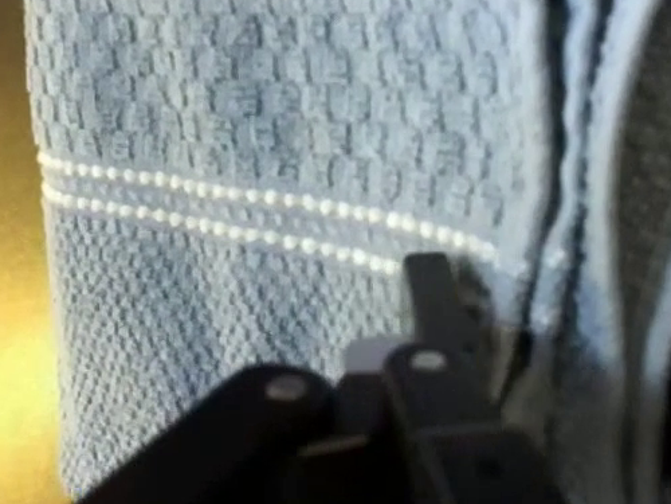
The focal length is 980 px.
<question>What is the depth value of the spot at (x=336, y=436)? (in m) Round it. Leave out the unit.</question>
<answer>0.12</answer>
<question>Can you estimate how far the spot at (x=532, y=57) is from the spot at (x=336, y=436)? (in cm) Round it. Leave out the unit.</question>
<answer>6</answer>
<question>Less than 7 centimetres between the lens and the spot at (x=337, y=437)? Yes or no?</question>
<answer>No</answer>
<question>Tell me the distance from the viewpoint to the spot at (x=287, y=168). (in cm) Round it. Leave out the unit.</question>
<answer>20</answer>
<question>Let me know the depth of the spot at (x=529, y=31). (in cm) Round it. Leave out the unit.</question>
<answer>15</answer>
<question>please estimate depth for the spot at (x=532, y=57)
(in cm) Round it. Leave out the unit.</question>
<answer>15</answer>
